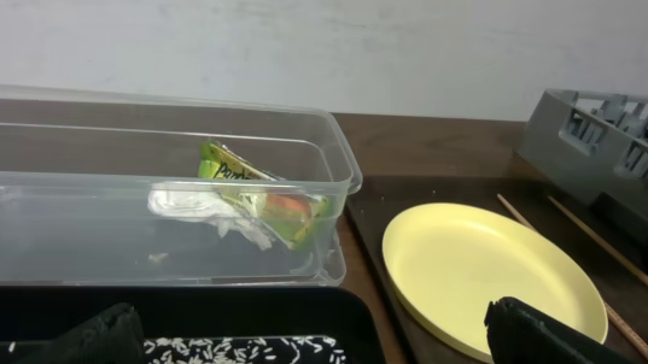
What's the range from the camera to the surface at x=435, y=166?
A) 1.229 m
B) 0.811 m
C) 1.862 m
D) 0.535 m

D)

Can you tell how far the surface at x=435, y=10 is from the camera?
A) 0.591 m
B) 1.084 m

A)

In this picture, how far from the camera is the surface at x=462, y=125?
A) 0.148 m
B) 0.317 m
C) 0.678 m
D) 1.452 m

C)

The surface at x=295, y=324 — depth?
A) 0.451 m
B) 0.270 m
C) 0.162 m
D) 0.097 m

B)

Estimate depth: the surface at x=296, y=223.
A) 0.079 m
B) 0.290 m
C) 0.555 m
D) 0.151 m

B)

